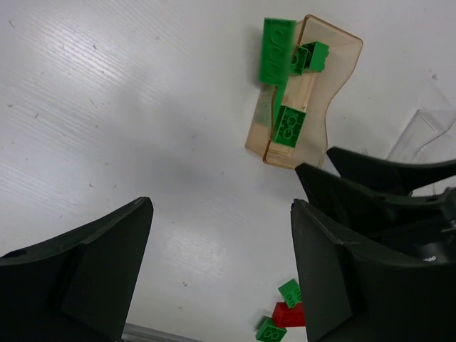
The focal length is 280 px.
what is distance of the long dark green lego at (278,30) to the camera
0.281 metres.
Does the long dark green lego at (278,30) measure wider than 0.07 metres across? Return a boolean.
False
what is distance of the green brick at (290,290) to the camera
0.447 metres.
